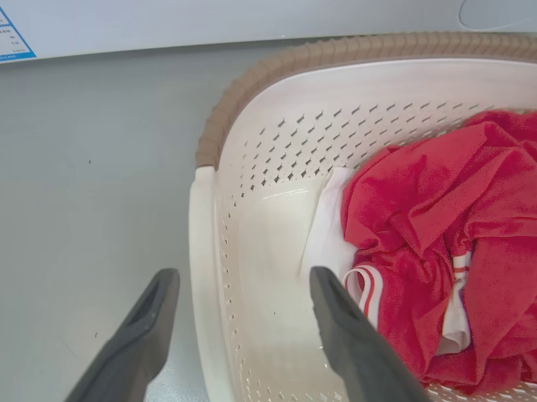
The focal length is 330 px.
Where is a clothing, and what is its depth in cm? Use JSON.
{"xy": [456, 199], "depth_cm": 22.5}
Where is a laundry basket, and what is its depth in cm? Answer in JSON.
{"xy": [345, 97], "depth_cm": 19.9}
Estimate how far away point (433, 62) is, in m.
0.182
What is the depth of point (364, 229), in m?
0.269
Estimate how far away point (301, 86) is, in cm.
17.4
